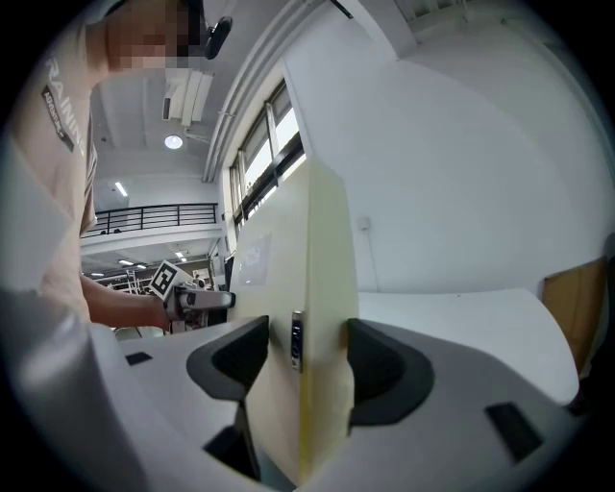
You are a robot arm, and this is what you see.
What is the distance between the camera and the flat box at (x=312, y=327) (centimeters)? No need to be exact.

Approximately 10 centimeters

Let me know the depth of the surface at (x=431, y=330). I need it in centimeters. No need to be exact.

Approximately 39 centimeters

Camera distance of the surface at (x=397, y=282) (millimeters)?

Approximately 859 millimeters

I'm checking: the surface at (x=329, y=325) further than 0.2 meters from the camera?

No

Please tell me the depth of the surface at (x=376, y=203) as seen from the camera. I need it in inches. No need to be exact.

Approximately 36 inches

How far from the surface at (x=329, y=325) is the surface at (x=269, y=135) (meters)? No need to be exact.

Approximately 3.11 meters

